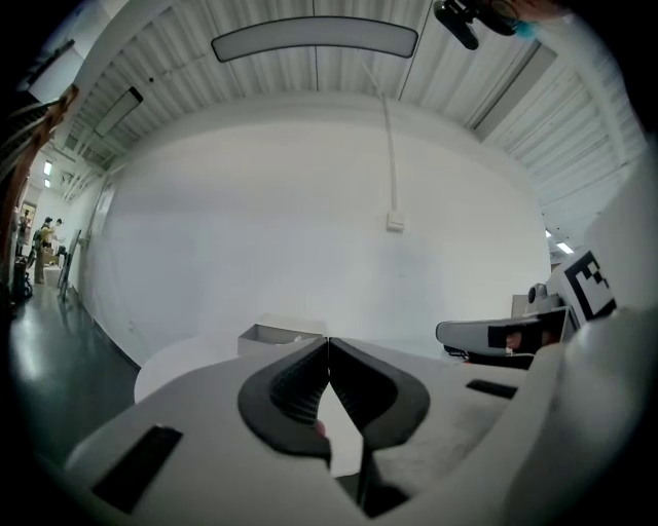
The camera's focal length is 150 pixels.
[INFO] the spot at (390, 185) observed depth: 79.0 cm
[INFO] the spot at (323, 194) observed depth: 77.8 cm
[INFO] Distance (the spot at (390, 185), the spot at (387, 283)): 54.4 cm
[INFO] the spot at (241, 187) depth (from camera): 79.0 cm
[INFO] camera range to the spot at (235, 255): 72.8 cm
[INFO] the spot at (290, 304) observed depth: 69.4 cm
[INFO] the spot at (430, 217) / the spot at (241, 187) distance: 110.1 cm
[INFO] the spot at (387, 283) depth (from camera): 71.1 cm
